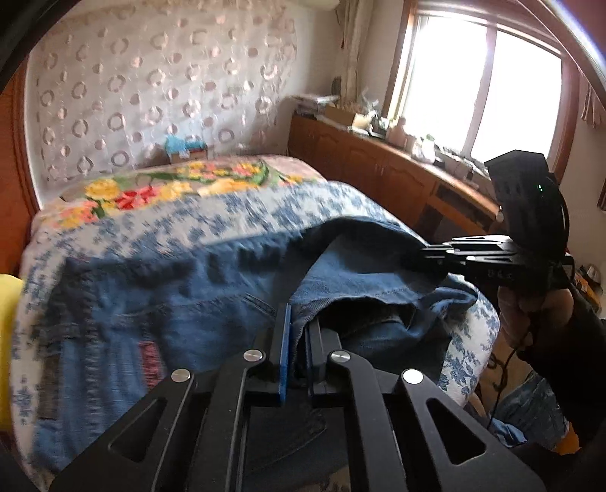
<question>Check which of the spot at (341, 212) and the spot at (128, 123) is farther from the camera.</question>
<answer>the spot at (128, 123)</answer>
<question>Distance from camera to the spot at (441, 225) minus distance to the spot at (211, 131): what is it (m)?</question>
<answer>approx. -0.39m</answer>
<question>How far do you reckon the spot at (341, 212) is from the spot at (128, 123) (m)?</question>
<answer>approx. 1.77m</answer>
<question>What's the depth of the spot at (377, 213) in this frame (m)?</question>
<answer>approx. 0.47m</answer>
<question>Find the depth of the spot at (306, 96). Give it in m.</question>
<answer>approx. 1.73m</answer>
